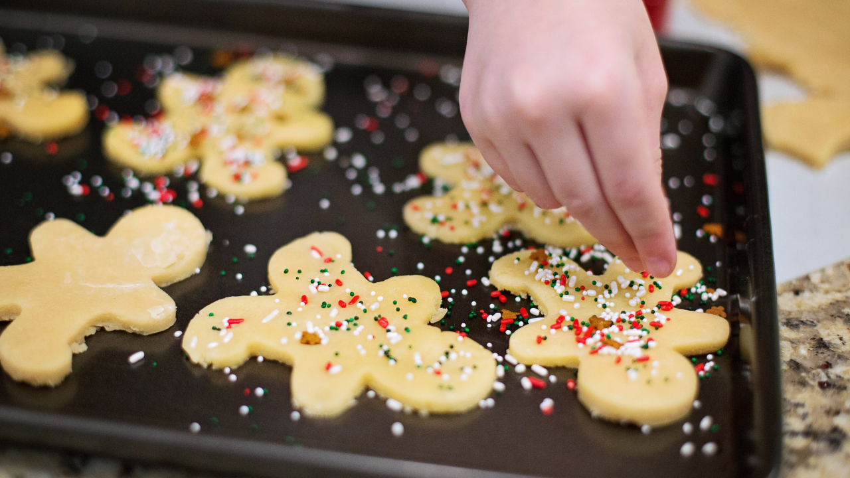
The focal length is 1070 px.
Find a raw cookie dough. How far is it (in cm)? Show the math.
Pixel: (346, 334)
Edges: (203, 309), (494, 368)
Span in the image = √((494 - 203)² + (368 - 309)²) = 297 px
Real span ≈ 8.8 cm
Depth = focal length · real span / span in the image = 1070 · 8.8 / 297 = 31.7 cm
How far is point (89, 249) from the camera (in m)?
0.343
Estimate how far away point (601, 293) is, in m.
0.335
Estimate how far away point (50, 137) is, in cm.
40.5
